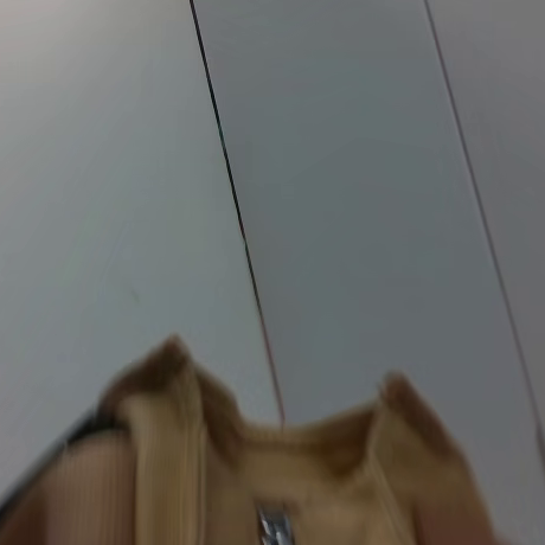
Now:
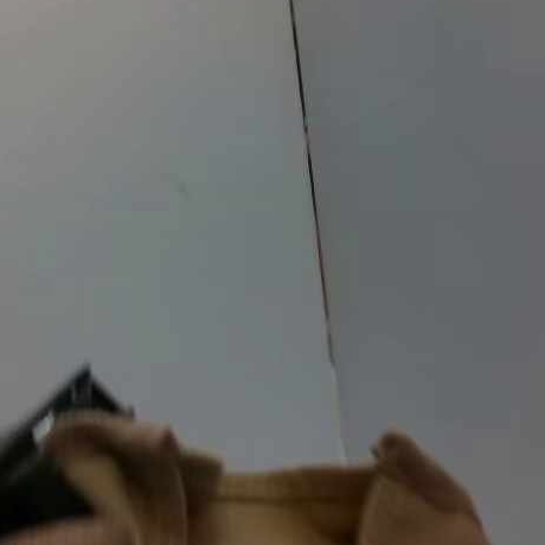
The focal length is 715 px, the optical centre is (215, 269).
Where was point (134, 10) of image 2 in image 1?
[79, 153]
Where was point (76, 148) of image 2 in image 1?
[33, 280]
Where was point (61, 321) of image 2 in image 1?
[26, 449]
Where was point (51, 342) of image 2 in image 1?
[17, 472]
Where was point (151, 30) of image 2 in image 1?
[96, 169]
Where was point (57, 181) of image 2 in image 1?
[16, 312]
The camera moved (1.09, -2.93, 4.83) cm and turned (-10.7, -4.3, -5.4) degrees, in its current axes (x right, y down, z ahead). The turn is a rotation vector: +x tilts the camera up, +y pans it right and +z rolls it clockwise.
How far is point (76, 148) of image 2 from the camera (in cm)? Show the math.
In image 1: (33, 280)
Lens distortion: small
Corrected for the turn = (33, 280) rotated by (10.7, 4.3, 5.4) degrees = (93, 131)
Parallax in x = 93 - 76 = 17 px
Pixels from centre = 93 - 215 = -122 px
Depth = (focal length * move right - pixels from centre * move ahead) / parallax = (715 * 1.09 - (-122) * 4.83) / 17 = (779.35 - (-589.26)) / 17 = 1368.61 / 17 = 80.5 cm
